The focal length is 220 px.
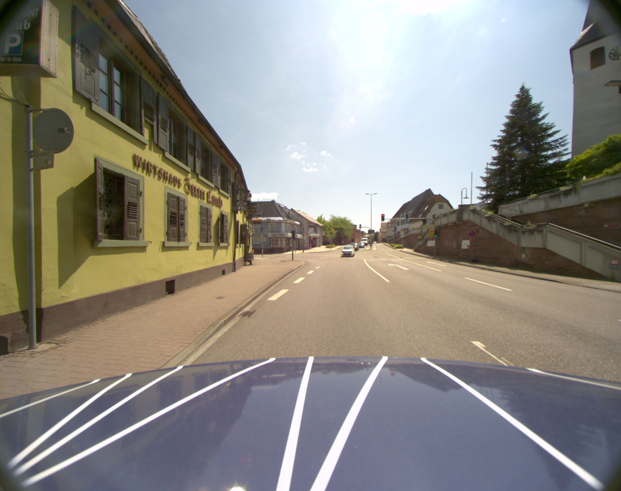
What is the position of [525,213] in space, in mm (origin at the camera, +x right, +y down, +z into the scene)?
(17531, -2864, 17914)

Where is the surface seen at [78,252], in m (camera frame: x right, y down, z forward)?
(-3.99, 0.08, 3.73)

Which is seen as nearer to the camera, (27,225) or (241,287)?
(27,225)

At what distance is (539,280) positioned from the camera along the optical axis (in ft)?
35.5

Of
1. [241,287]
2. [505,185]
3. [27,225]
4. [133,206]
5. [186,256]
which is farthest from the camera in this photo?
[505,185]

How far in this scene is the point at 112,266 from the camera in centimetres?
441

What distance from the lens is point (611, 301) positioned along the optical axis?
6890 millimetres

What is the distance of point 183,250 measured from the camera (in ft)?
22.9

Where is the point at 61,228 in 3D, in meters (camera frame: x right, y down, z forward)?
(-3.96, -0.31, 3.45)

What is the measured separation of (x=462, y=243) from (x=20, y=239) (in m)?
28.3

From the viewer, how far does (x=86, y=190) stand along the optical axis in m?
3.87

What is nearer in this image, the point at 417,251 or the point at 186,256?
the point at 186,256

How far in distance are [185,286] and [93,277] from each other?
3125 millimetres

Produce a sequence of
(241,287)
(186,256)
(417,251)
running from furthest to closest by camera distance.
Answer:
(417,251) > (241,287) > (186,256)

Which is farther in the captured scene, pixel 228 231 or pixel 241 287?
pixel 228 231

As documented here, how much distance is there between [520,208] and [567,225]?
450 centimetres

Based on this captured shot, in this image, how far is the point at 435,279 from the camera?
1056 cm

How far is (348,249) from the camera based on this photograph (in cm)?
2991

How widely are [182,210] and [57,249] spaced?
3.81m

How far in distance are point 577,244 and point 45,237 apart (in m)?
18.8

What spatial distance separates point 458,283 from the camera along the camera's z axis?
9546mm

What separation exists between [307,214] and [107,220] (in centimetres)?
5882

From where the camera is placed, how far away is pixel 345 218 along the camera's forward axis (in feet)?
246
